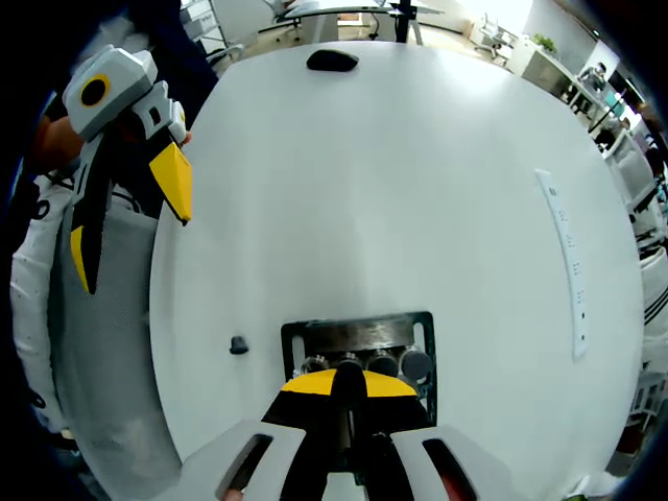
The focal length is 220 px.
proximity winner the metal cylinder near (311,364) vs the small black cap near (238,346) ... the metal cylinder
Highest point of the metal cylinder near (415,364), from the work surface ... 6.7cm
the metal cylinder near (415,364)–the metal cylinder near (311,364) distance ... 7.0cm
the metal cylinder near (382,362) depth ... 12.6cm
